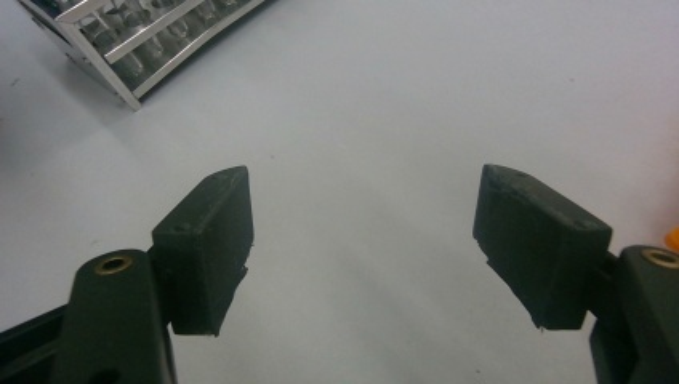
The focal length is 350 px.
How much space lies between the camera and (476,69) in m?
0.235

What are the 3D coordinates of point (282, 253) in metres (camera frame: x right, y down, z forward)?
(-0.030, 0.033, 0.184)

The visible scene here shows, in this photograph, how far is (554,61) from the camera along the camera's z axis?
9.12 inches

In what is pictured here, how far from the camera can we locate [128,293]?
6.0 cm

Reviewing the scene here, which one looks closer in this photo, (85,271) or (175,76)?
(85,271)

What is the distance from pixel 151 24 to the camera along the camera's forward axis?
225 mm

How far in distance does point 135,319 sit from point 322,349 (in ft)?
0.390

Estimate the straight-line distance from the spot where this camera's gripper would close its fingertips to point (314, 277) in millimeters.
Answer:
76

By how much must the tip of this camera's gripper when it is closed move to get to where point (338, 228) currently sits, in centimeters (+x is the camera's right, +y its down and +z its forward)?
(-0.9, 1.3, 7.6)

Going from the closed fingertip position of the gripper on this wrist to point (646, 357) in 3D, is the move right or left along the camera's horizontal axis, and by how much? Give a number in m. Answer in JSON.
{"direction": "right", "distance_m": 0.038}

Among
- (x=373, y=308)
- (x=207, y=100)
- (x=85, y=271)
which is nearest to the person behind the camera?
(x=85, y=271)

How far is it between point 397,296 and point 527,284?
0.302 ft

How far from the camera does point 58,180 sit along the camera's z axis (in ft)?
0.730

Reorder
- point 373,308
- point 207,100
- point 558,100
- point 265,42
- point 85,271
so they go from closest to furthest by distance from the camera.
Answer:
1. point 85,271
2. point 373,308
3. point 558,100
4. point 207,100
5. point 265,42

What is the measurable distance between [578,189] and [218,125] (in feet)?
0.717

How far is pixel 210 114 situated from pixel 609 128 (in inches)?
9.82

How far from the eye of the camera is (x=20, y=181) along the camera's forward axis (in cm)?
22.5

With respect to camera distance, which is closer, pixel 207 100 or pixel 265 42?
pixel 207 100

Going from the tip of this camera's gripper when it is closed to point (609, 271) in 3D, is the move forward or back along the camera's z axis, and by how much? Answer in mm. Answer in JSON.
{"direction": "back", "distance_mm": 42}

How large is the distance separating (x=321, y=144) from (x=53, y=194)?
171 millimetres

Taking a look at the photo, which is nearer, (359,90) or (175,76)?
(359,90)

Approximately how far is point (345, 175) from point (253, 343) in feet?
0.330

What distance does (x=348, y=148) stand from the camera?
213mm

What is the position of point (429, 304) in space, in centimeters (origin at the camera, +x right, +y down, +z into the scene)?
(4.3, 5.3, 16.4)

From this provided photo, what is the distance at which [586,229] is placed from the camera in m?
0.069

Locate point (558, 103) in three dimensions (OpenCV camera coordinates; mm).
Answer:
(136, -55, 215)

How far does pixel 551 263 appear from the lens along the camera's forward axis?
7.4cm
